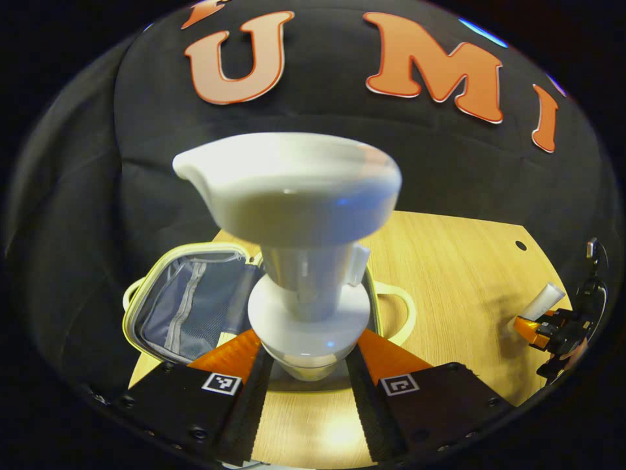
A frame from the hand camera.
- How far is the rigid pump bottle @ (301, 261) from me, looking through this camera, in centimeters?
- The rigid pump bottle @ (301, 261) sits about 6.1 cm away.
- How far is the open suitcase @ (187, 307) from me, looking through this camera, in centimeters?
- The open suitcase @ (187, 307) sits about 33.2 cm away.
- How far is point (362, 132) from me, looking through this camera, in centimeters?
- Point (362, 132) sits about 44.8 cm away.
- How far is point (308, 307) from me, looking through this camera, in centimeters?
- Point (308, 307) sits about 7.9 cm away.
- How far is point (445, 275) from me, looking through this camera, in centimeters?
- Point (445, 275) sits about 43.3 cm away.
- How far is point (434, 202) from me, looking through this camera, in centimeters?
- Point (434, 202) sits about 58.9 cm away.
